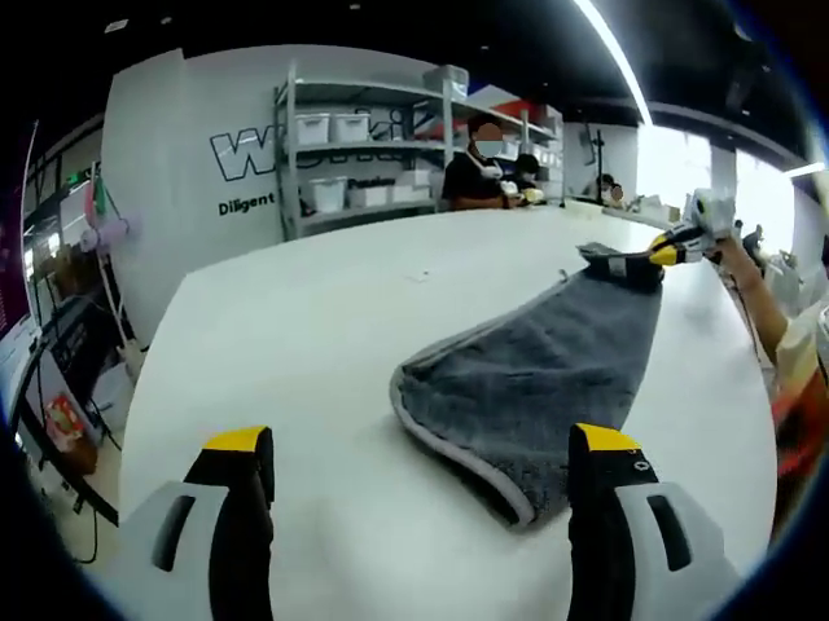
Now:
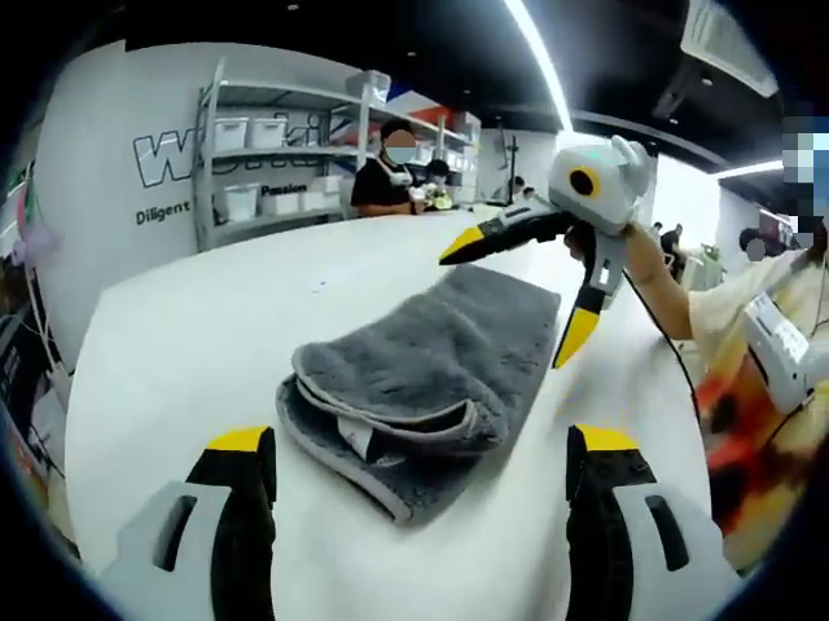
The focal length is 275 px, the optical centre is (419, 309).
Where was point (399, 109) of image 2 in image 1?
[481, 103]
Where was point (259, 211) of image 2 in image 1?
[347, 203]
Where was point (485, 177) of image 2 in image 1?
[571, 172]
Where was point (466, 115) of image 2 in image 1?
[548, 109]
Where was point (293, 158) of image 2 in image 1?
[379, 152]
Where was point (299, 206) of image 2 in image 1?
[388, 199]
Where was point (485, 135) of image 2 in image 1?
[568, 128]
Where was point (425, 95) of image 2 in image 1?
[504, 88]
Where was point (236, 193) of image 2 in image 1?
[323, 186]
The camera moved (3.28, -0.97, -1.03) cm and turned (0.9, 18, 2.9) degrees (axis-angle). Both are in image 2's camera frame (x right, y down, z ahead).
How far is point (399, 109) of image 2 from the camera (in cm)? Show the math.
Same point in image 1: (481, 103)
Lens distortion: too large to triangulate
Depth: about 342.4 cm
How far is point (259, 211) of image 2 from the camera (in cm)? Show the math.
Same point in image 1: (347, 203)
Lens distortion: too large to triangulate
Depth: about 209.0 cm
